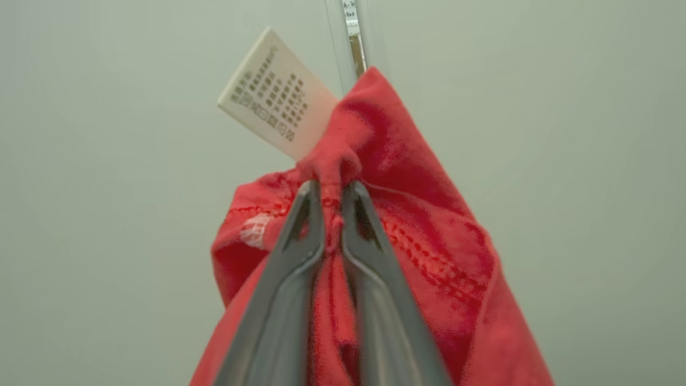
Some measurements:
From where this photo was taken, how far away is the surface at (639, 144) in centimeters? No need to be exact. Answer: 68
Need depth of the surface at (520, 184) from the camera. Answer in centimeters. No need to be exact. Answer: 69
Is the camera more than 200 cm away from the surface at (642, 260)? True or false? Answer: false
